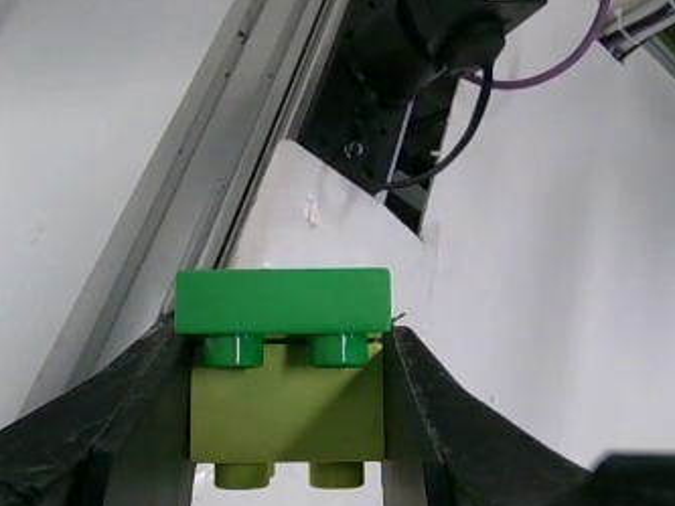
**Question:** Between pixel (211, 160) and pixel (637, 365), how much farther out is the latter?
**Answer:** 7.5 in

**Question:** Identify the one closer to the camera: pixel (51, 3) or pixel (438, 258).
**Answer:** pixel (51, 3)

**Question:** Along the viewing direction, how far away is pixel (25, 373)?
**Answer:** 14.8 in

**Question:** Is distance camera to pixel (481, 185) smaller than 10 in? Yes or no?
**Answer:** no

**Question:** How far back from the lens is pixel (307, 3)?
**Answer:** 23.5 in

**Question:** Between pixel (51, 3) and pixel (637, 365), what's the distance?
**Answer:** 21.2 in

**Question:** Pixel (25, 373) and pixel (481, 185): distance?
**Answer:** 14.9 in

